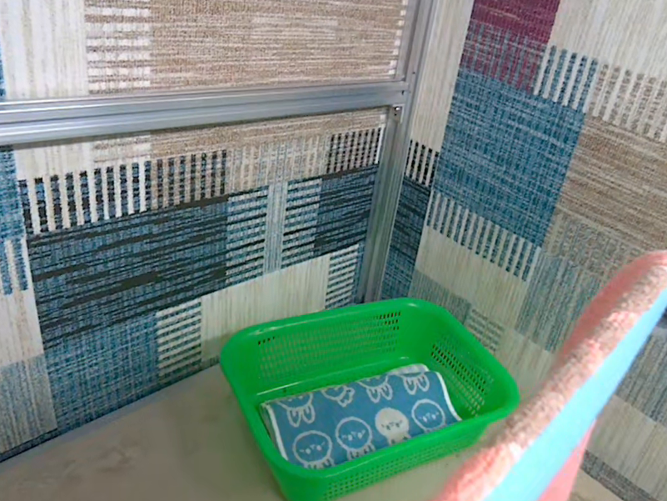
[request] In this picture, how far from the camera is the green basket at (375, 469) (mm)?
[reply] About 674 millimeters
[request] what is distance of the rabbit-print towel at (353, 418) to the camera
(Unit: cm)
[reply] About 74.5 centimeters
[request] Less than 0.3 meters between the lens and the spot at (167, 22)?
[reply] No
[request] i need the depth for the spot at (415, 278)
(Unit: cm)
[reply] About 101.7 centimeters
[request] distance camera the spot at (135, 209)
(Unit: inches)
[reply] About 27.8 inches
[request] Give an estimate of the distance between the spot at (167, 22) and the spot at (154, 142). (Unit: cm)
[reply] About 12.6 centimeters
